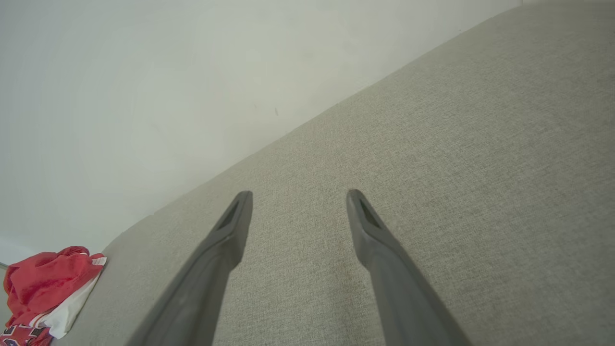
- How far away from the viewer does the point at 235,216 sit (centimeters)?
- About 9.3 centimeters from the camera.
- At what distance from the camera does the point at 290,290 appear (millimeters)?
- Roughly 190 millimeters.
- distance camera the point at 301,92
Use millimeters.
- About 535 millimeters from the camera.
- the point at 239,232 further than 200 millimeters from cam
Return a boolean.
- false
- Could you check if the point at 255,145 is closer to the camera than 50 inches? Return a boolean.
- true
